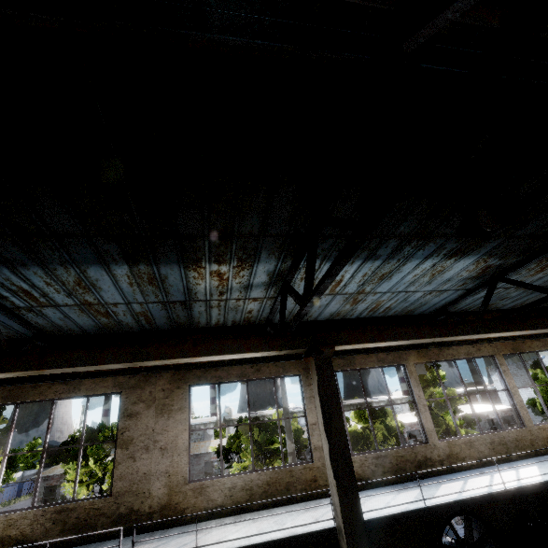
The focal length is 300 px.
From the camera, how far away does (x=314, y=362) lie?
24.7ft

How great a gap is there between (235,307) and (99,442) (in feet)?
17.7

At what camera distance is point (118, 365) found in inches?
269

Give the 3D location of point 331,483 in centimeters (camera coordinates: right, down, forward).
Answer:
(127, 463, 660)

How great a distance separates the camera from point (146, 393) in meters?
9.22

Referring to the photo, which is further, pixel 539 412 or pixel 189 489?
pixel 539 412

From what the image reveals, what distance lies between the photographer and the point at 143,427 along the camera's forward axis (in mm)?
8805

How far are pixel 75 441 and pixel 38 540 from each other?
51.7ft

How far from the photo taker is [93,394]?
8976mm

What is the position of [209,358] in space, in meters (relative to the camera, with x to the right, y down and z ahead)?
(-1.58, 2.06, 7.27)

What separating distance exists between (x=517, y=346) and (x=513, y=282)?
17.5 feet

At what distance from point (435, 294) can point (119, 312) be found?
33.7 ft

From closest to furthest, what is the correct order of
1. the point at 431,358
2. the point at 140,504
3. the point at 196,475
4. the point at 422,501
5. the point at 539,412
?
the point at 422,501 → the point at 140,504 → the point at 431,358 → the point at 196,475 → the point at 539,412

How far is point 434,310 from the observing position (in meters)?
12.2

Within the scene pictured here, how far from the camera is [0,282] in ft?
21.0

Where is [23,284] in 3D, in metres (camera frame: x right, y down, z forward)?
(-5.54, 0.24, 6.58)

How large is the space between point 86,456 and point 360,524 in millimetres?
20530

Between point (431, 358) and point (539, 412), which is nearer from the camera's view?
point (431, 358)

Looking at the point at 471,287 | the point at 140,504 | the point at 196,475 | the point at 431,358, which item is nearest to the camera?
the point at 140,504

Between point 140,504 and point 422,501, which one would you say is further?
point 140,504

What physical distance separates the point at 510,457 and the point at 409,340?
261 inches

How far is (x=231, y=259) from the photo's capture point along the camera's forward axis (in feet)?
22.1

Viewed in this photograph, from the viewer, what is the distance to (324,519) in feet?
23.0
